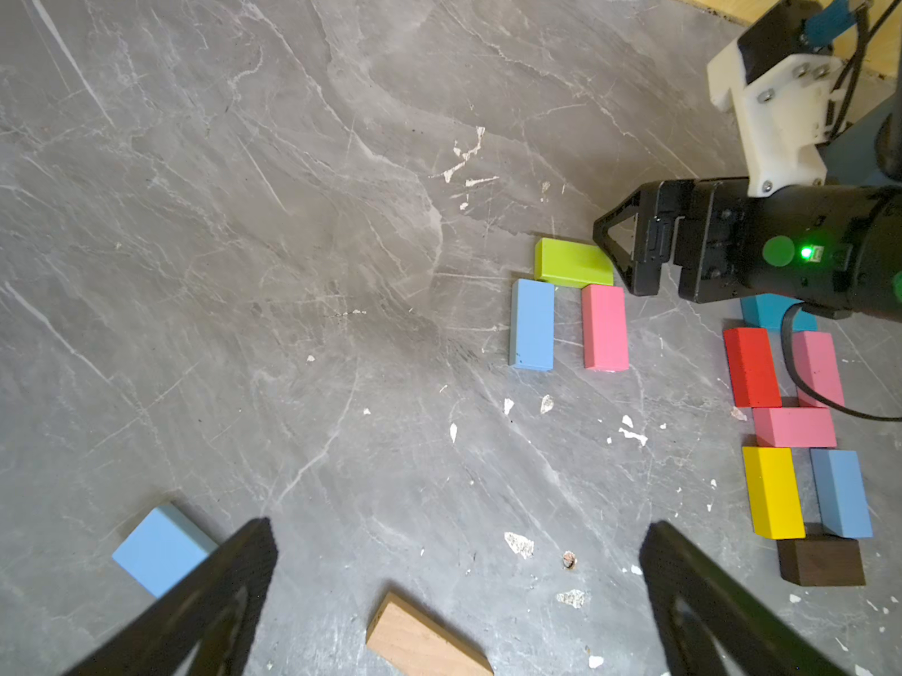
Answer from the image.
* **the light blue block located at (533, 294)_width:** 1.3 in
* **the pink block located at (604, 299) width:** 1.3 in
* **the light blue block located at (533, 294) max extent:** 2.4 in
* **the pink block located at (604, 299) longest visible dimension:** 2.4 in
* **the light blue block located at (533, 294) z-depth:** 11.0 in
